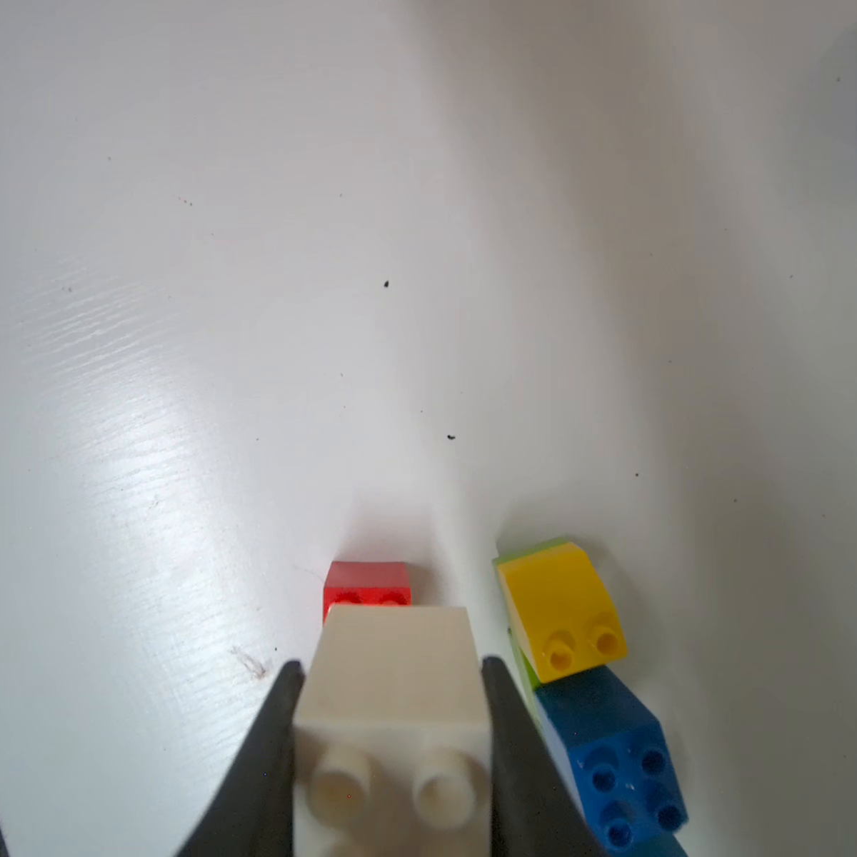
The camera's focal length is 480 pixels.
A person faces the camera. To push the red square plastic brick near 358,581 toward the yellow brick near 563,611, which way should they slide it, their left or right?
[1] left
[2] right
1
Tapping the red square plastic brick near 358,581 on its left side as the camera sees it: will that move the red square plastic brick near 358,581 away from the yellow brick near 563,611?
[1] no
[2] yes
1
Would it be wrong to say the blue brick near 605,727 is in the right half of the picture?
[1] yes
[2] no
2
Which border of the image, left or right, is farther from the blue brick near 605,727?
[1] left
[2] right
1
